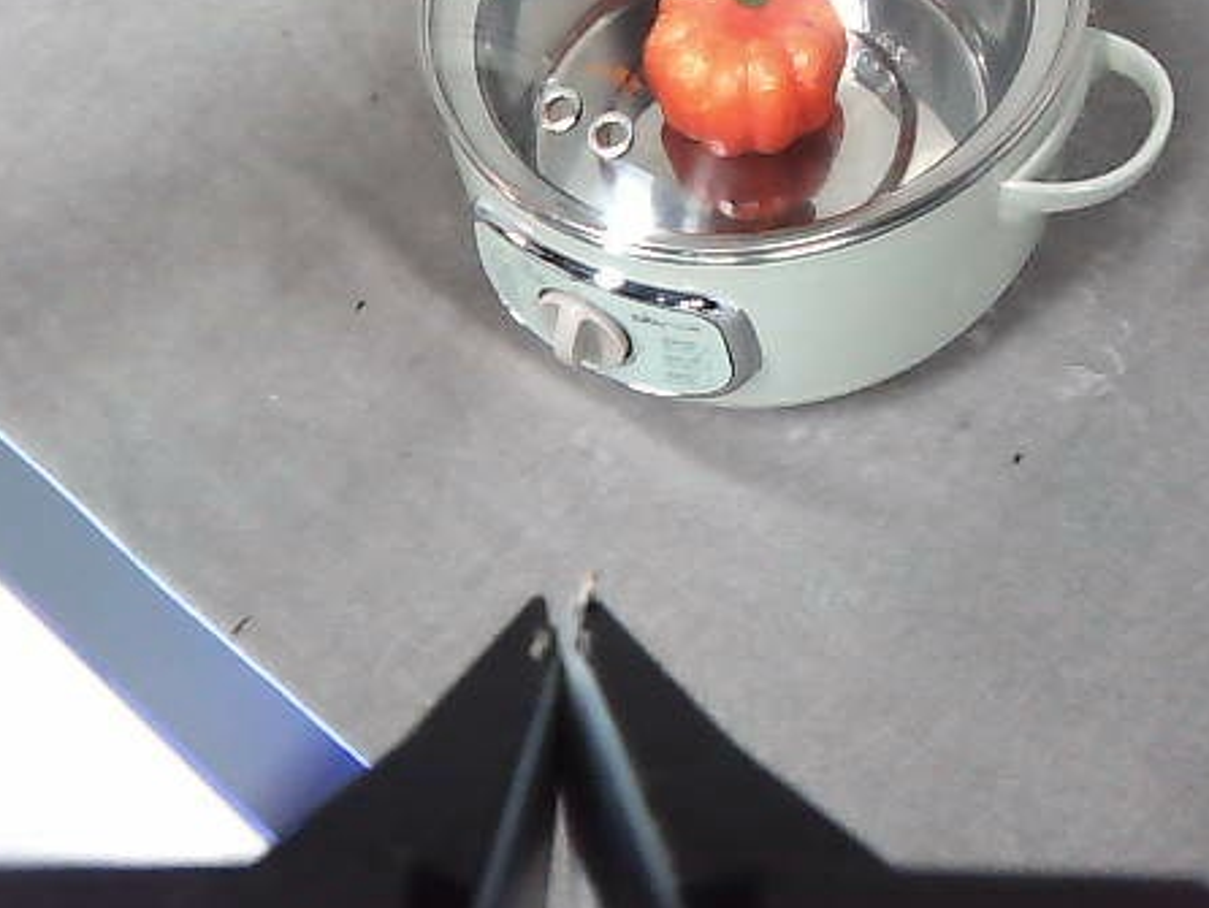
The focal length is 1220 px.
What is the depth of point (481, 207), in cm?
45.0
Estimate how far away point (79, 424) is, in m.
0.578
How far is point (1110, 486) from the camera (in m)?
0.481
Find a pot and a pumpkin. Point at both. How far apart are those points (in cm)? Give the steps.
Pot: at (792, 275), depth ≈ 40.5 cm
Pumpkin: at (744, 69), depth ≈ 46.6 cm
Offset in the image plane ≈ 8.5 cm
Depth offset = 46.6 − 40.5 = 6.1 cm
Distance = √(offset in the image plane² + depth offset²) = √(8.5² + 6.1²) = 10.5 cm
